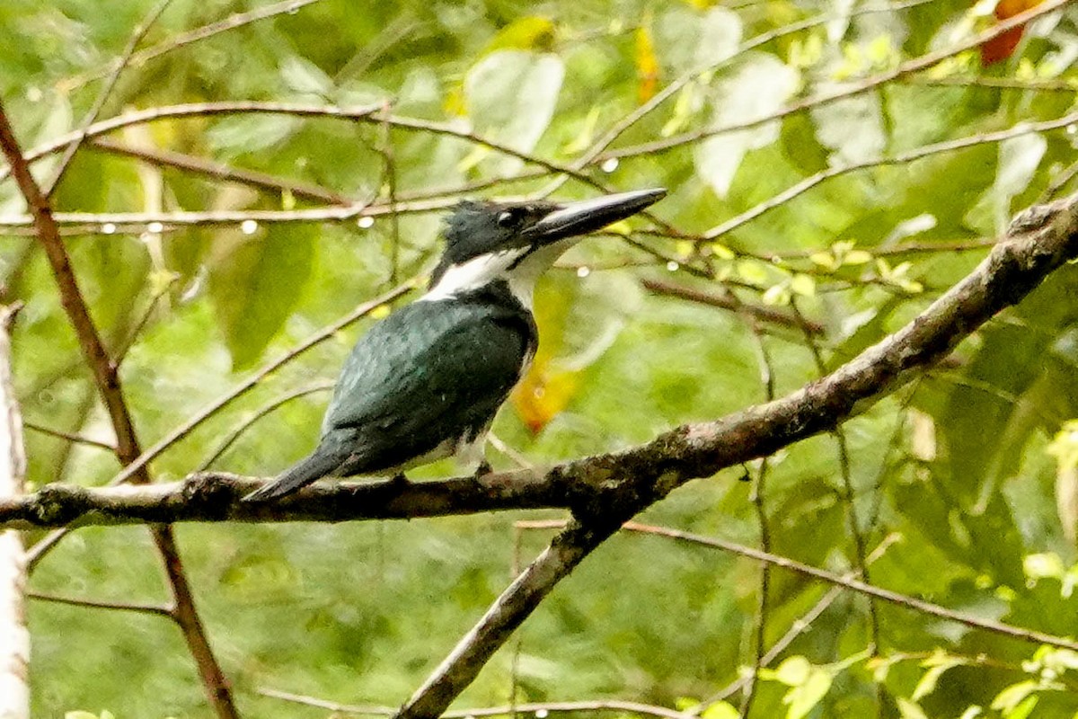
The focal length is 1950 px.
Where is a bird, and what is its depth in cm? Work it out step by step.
Position in the image: (451, 343)
Endpoints: (260, 501), (658, 188)
Size in pixels = √((658 − 260)² + (501 − 188)²) = 506 px
Actual size ≈ 25.0 cm
Depth = focal length × actual size ÷ size in pixels = 1950 × 25.0 ÷ 506 = 96.3 cm
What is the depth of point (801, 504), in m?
1.044
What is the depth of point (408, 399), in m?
0.919
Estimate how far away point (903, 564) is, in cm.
107.6
